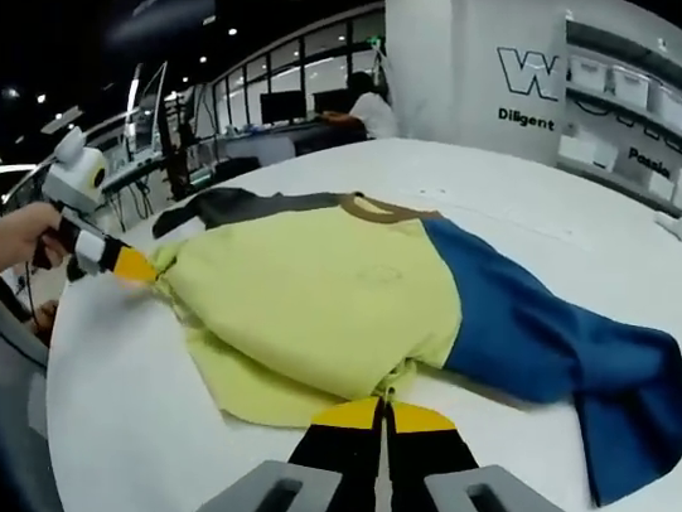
Q: Camera distance of the blue sleeve at (554, 354)? A rough figure will do. Write numbers in words.
A: eleven centimetres
Q: Depth reading at the point at (502, 415)? A rough figure will do. Write numbers in words.
A: ten centimetres
Q: Quick one: the point at (501, 402) or the point at (188, 390), which is farther out from the camera?
A: the point at (188, 390)
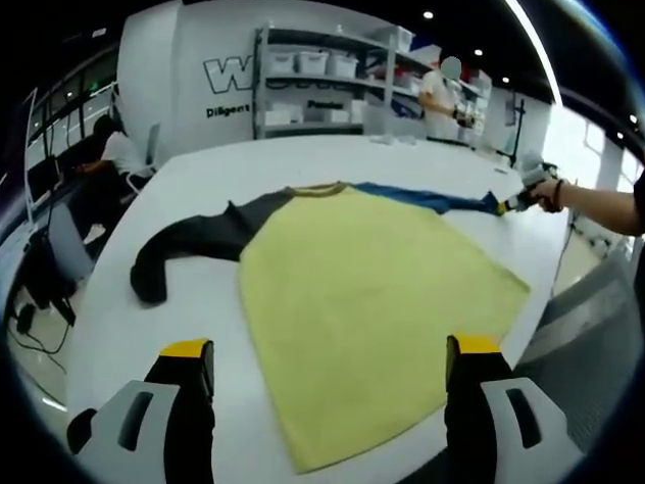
Q: Camera distance of the black sleeve at (191, 242)? A rough figure will do. Write numbers in words.
A: twenty-seven centimetres
Q: Depth reading at the white table at (201, 171)? A rough figure will do. Write numbers in words.
A: fifty-nine centimetres
Q: Quick one: the point at (464, 96) or the blue sleeve at (426, 201), which is farther out from the camera?
A: the point at (464, 96)
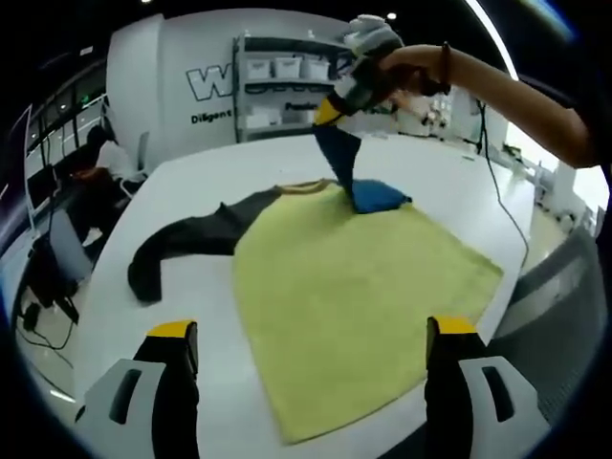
Q: Camera distance of the blue sleeve at (341, 158)? A rough figure will do. Write numbers in words.
A: thirty centimetres
Q: Depth reading at the yellow garment at (354, 295)? A rough figure will do. Write numbers in words.
A: twenty-one centimetres
Q: Quick one: the brown collar at (305, 187) or the white table at (268, 163), which is farther out from the camera?
A: the white table
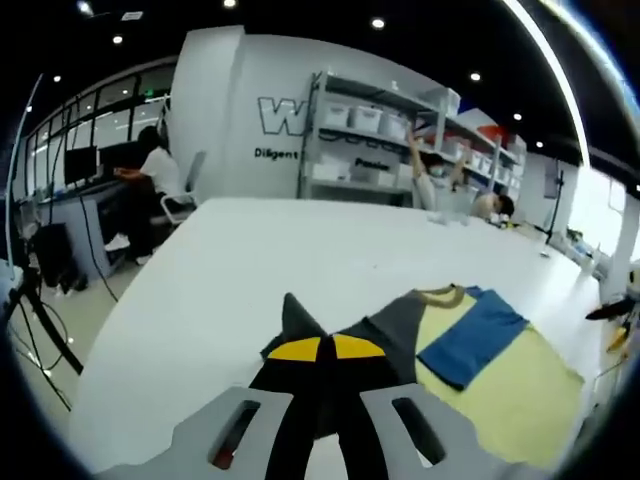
Q: Camera distance of the point at (424, 133)? A rough figure will do. Write numbers in words.
A: two hundred sixty-two centimetres
Q: Depth reading at the grey sleeve at (384, 325)? A rough figure will do. Write numbers in words.
A: twenty-nine centimetres
Q: Quick one: the point at (277, 183) or the point at (185, 323), which is farther out from the camera?
A: the point at (277, 183)
